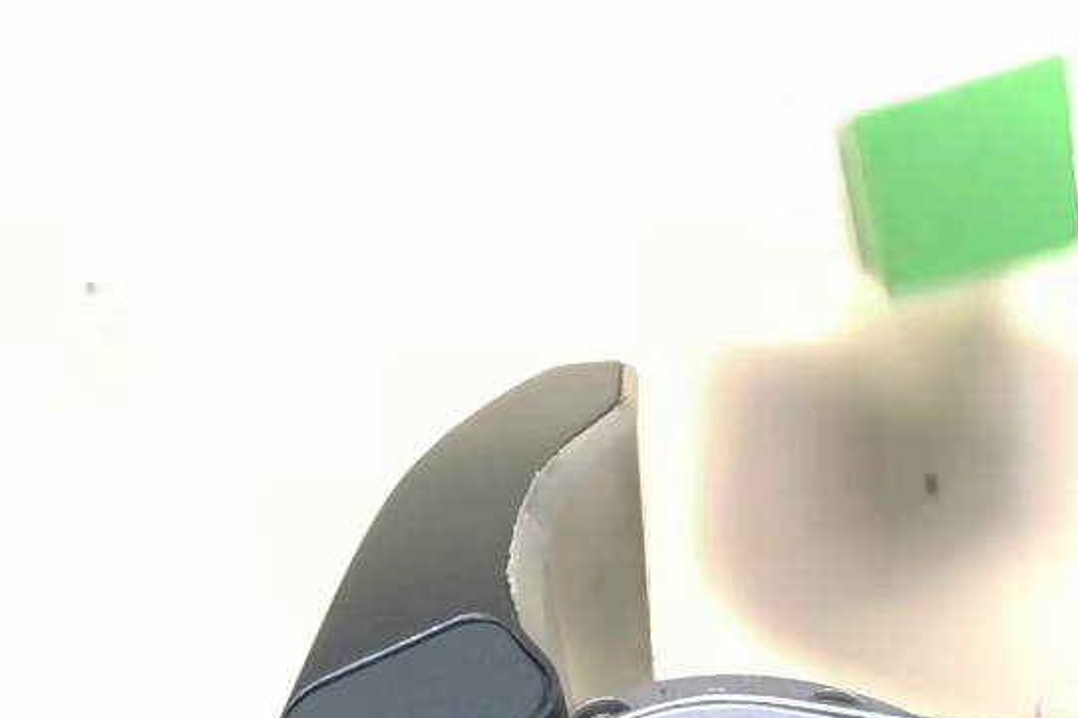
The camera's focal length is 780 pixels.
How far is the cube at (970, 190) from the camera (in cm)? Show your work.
Real size ≈ 3.8 cm
Edge pixels: (942, 90), (993, 271)
Size in pixels = √((993 - 942)² + (271 - 90)²) = 188 px
Distance from the camera = focal length × real size / size in pixels = 780 × 3.8 / 188 = 15.8 cm
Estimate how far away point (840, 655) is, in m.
0.251
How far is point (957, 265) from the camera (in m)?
0.166
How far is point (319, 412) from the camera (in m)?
0.247
